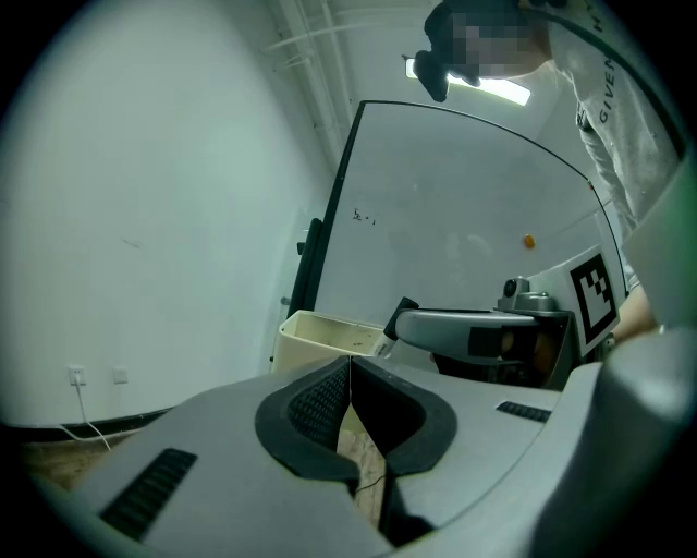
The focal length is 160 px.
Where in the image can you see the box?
(326,331)

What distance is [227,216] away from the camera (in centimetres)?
113.8

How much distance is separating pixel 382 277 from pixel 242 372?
6.173ft

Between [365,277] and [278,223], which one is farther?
[278,223]

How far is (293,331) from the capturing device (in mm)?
202

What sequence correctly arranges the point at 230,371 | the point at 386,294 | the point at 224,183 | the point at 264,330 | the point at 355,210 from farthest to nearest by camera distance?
the point at 264,330 > the point at 230,371 > the point at 224,183 > the point at 355,210 > the point at 386,294

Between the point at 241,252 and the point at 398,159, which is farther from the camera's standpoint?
the point at 241,252

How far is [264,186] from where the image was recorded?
57.44 inches

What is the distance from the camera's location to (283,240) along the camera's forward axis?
6.231 feet

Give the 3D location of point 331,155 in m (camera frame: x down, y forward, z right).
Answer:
(-2.187, 2.524, -0.289)

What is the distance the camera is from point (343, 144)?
2294 millimetres

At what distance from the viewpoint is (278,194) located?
66.07 inches

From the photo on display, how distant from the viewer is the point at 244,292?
4.655 ft

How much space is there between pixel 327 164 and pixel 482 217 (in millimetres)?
3229

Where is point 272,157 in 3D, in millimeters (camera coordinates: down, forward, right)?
(-1312, 1461, -815)

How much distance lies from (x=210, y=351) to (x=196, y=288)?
55.4cm

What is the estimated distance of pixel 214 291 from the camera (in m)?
1.112

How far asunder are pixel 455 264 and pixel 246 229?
163.6 centimetres
